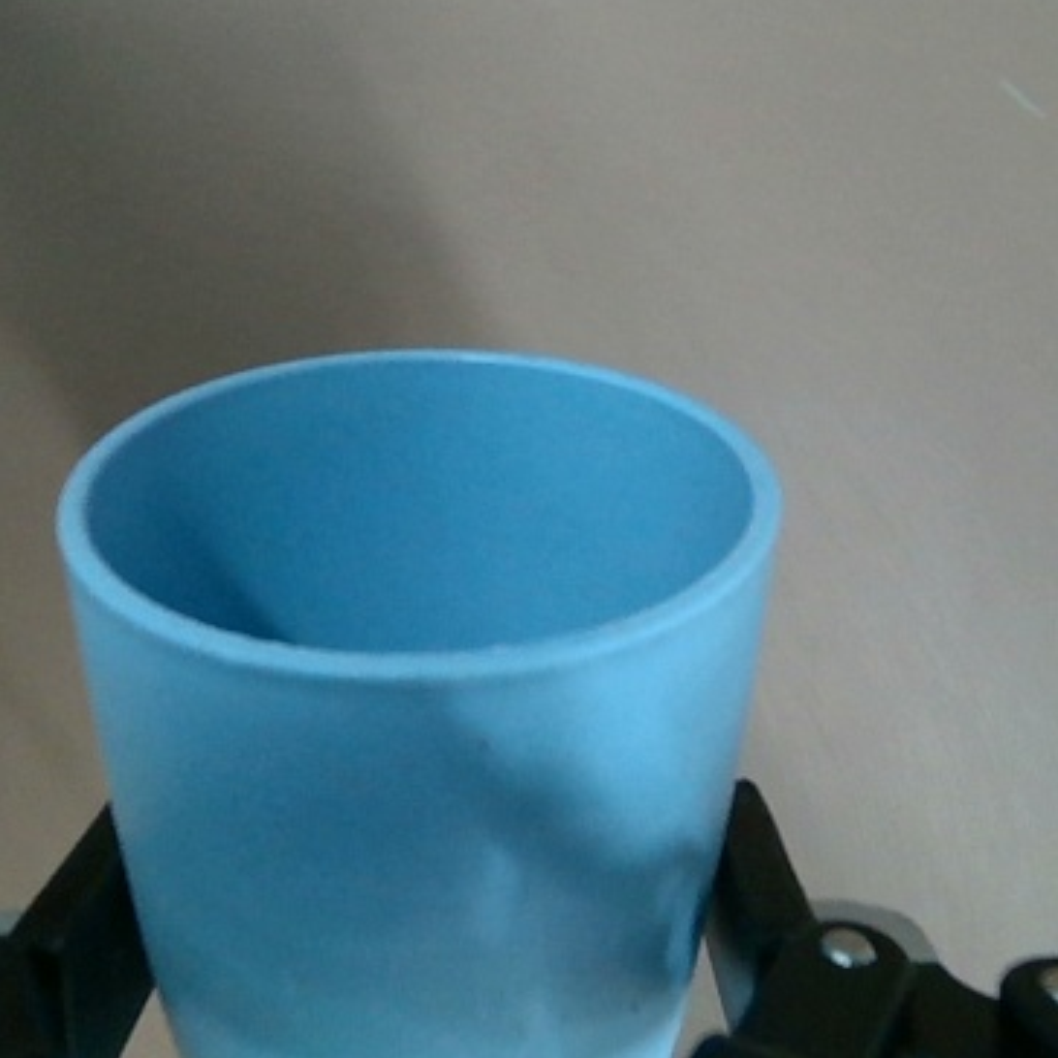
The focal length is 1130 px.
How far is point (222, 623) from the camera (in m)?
0.149
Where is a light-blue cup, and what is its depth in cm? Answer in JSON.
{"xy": [420, 611], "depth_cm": 16.6}
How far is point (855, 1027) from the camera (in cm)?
9.8
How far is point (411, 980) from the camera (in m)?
0.108
